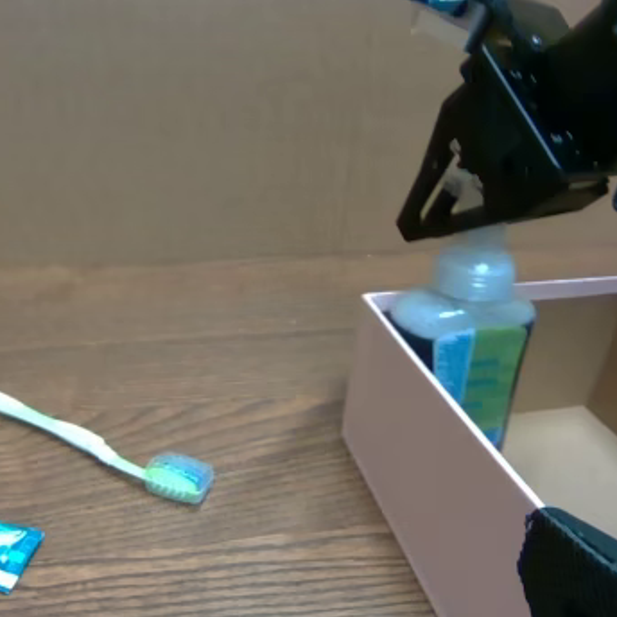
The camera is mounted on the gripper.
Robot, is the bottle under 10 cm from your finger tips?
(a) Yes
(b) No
(b)
